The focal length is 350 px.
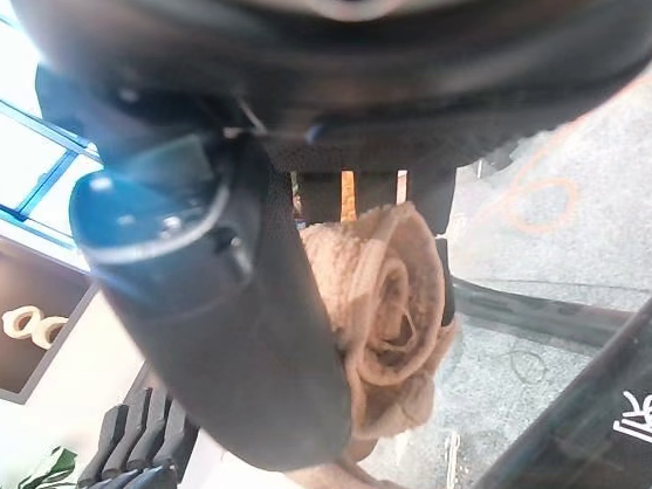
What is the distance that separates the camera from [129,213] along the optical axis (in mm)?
50

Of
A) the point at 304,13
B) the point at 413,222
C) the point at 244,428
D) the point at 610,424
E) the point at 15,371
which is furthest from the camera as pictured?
the point at 15,371

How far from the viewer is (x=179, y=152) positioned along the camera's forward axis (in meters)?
0.05

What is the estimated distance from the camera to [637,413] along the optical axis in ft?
0.51

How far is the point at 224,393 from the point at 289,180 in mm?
40

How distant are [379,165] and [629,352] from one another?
19.3 cm

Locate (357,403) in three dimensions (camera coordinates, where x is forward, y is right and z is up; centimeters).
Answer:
(7.6, 0.7, -3.5)

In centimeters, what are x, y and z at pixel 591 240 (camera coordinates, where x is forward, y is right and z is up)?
(56.6, 44.1, 0.7)

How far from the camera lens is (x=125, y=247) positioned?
0.158 feet

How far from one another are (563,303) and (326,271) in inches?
20.38

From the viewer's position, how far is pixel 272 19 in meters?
0.04

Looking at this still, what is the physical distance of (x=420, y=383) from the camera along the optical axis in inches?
3.45

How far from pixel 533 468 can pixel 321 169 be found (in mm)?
212

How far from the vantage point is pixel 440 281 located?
0.298ft

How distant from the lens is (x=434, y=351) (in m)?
0.10

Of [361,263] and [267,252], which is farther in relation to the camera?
[361,263]

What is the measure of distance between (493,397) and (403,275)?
1.817 feet

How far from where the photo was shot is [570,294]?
21.36 inches

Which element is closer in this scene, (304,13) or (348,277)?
(304,13)

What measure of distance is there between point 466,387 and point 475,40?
637 mm

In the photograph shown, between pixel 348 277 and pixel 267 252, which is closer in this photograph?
pixel 267 252

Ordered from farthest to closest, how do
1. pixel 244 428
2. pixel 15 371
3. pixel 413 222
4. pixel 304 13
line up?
pixel 15 371
pixel 413 222
pixel 244 428
pixel 304 13

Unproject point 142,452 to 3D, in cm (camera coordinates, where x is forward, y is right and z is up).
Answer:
(19.3, -10.2, -11.6)
